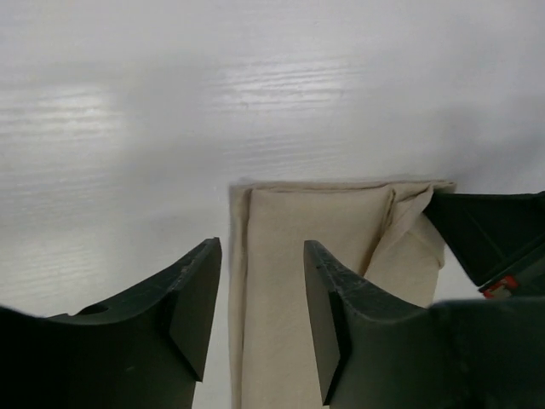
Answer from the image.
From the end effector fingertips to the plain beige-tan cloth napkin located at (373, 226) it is 13.3 cm.
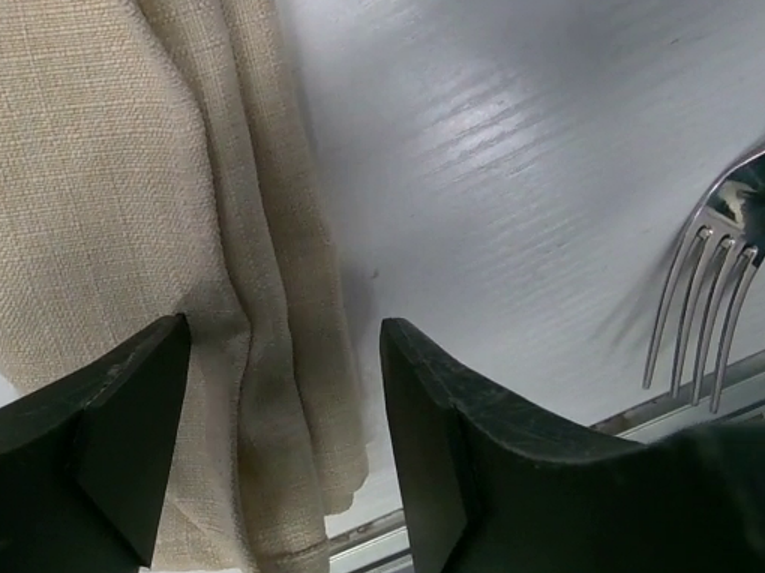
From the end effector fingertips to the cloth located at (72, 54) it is 8.0 cm.
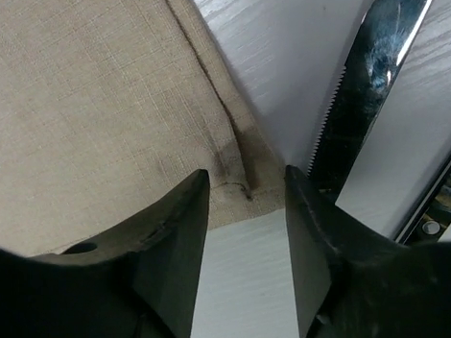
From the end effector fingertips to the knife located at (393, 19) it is 7.8 cm.
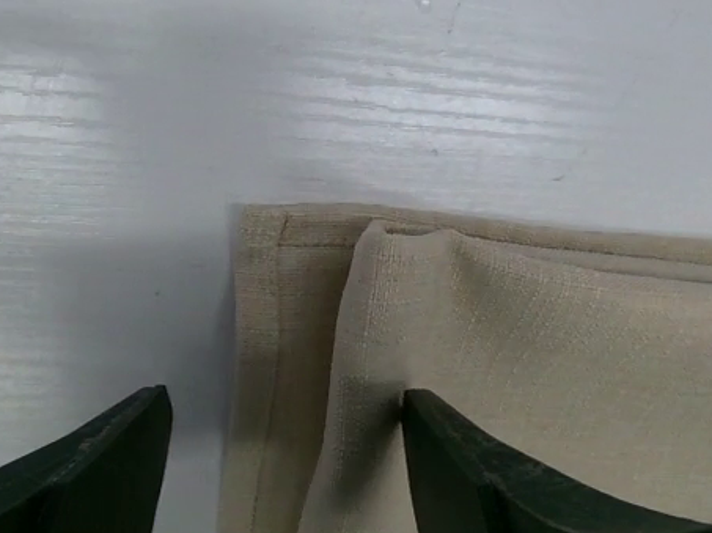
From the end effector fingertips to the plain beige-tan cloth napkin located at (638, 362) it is 10.4 cm.
